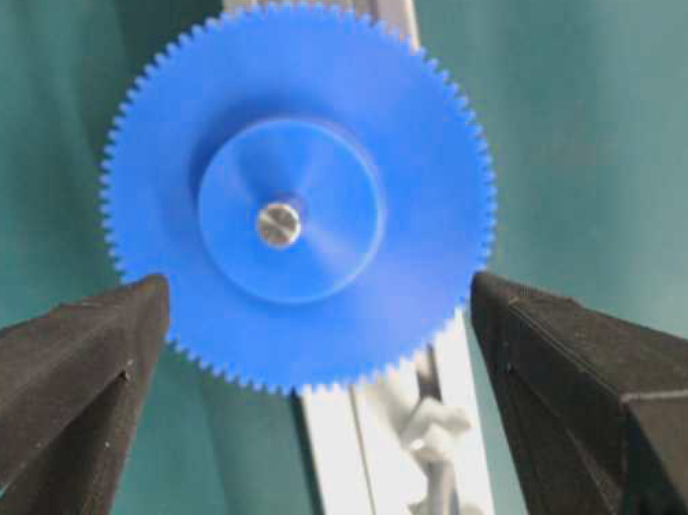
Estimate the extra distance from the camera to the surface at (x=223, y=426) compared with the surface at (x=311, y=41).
about 89 mm
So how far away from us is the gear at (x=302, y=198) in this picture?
about 261 mm
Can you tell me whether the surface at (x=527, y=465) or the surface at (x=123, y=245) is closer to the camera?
the surface at (x=527, y=465)
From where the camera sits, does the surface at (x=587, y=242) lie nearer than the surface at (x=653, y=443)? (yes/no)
no
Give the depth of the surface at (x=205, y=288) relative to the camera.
about 280 mm
